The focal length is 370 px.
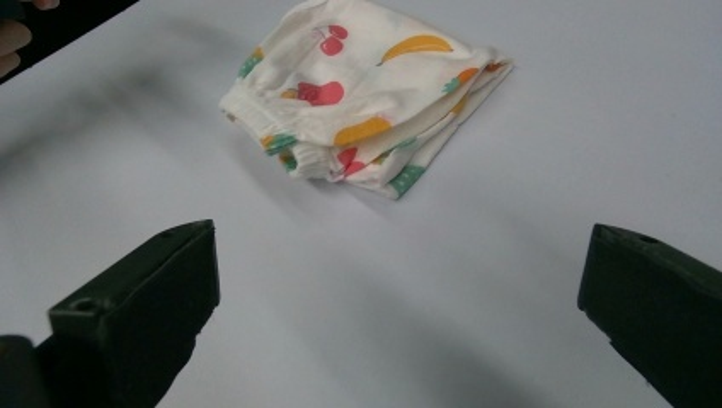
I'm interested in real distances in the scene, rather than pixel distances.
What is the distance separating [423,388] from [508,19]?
0.239 m

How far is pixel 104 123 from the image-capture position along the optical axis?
316 mm

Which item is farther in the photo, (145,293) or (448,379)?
(448,379)

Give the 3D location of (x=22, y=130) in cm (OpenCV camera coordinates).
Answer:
(-32.2, -7.1, 35.1)

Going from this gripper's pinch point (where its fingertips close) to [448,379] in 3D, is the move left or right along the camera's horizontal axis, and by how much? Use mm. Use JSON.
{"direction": "right", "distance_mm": 24}

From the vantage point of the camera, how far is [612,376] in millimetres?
124

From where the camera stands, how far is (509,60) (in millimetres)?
219

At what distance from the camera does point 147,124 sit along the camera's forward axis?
0.295 meters

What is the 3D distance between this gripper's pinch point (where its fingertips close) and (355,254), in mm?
68

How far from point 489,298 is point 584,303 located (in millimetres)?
62

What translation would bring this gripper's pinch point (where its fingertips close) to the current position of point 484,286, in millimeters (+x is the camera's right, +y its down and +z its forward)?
(42, 27, 39)

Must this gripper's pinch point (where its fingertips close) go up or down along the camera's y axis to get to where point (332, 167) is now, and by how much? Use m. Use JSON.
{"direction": "up", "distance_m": 0.026}

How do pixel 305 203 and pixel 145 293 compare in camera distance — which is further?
pixel 305 203

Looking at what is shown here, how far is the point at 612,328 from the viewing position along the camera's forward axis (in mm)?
80

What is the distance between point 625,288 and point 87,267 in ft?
0.877

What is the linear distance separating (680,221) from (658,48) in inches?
4.50

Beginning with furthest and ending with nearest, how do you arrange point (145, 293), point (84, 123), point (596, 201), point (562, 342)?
point (84, 123) > point (596, 201) > point (562, 342) > point (145, 293)

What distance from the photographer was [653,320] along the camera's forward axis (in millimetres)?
71

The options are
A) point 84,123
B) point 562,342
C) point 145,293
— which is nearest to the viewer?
point 145,293

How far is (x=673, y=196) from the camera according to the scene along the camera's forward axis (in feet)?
0.499

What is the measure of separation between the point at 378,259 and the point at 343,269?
0.018 m

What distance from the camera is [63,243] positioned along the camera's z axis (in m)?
0.243

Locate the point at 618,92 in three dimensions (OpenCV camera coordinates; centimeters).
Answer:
(13.4, -5.8, 19.1)

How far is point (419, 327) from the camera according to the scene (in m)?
0.150

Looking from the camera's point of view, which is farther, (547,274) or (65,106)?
(65,106)

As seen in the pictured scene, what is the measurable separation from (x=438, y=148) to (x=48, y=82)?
0.443 m

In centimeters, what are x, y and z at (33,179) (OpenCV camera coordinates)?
(-26.5, -2.0, 29.8)
